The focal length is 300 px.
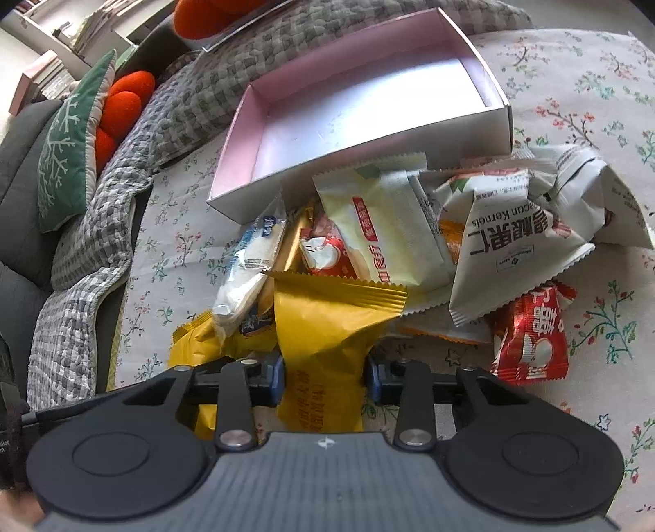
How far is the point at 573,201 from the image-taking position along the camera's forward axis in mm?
108

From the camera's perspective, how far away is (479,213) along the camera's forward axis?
11.5 centimetres

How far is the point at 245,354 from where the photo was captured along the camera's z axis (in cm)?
19.7

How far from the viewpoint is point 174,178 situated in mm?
415

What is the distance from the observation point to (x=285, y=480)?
45mm

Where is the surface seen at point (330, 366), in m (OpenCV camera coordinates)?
(0.002, 0.033, 0.111)

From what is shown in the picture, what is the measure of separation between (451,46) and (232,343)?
35.2 centimetres

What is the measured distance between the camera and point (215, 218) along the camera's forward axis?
31.9 cm

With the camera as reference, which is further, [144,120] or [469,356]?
[144,120]

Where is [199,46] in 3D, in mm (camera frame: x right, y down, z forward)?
(-315, -586, 555)

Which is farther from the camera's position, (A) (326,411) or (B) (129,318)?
(B) (129,318)

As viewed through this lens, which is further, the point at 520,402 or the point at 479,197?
the point at 479,197

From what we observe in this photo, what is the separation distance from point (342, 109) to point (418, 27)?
0.136 m

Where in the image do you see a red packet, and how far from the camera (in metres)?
(532,336), 0.109 metres

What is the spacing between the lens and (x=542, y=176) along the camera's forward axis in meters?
0.123

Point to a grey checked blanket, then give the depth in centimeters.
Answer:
(102, 205), 39.8 centimeters

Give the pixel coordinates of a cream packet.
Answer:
(381, 229)

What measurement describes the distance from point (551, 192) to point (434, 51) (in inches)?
9.33

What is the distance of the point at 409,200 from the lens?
14.7 cm

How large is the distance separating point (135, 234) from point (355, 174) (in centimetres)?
40.3
